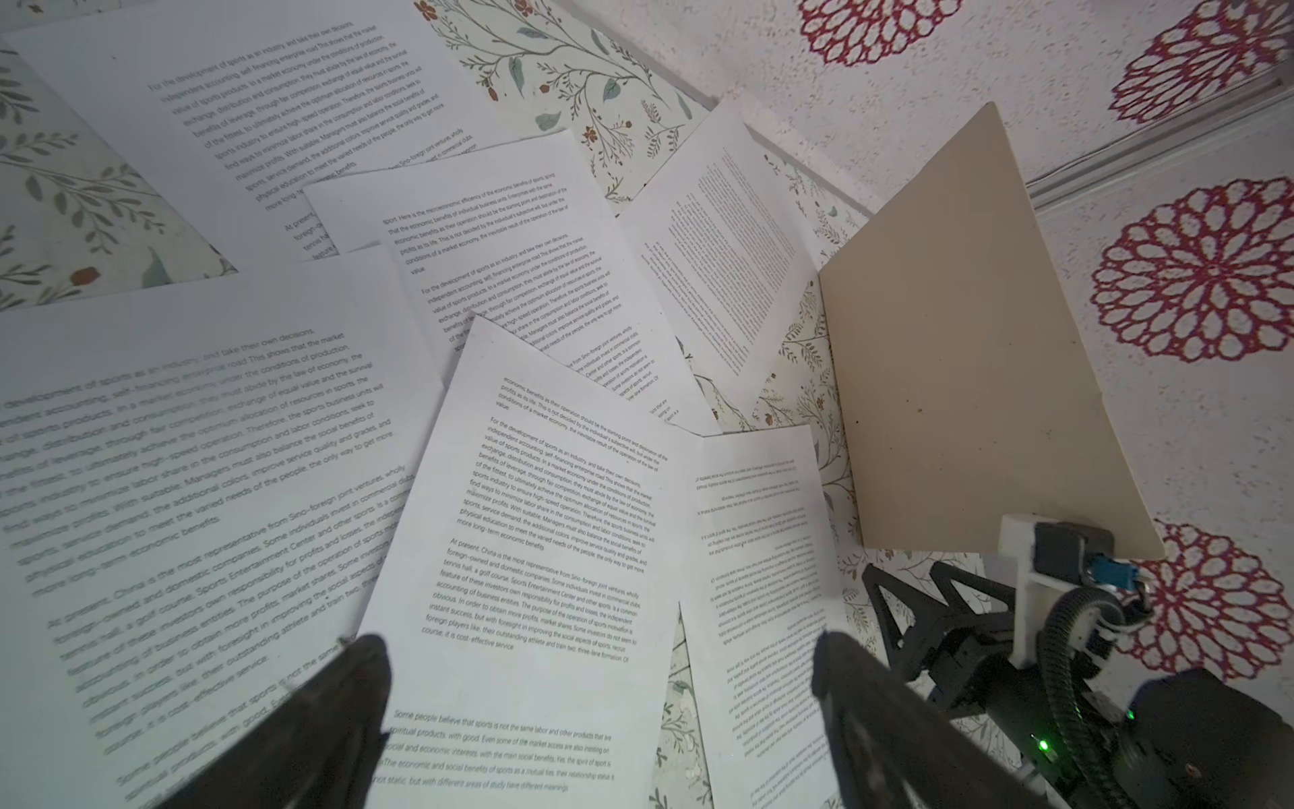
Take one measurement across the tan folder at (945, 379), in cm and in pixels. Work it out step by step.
Real size: about 21.7 cm
Opposite edges: (843, 418), (1077, 329)
Apparent size = sqrt((1077 - 843)^2 + (418 - 329)^2) = 250 px
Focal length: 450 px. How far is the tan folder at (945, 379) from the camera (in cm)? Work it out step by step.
Distance from the camera = focal length * real size / apparent size = 450 * 21.7 / 250 = 39.1 cm
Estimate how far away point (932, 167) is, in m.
0.42
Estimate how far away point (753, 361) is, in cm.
45.3
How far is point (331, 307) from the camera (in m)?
0.25
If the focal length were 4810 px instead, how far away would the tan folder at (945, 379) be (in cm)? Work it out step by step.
Distance from the camera = focal length * real size / apparent size = 4810 * 21.7 / 250 = 417.5 cm
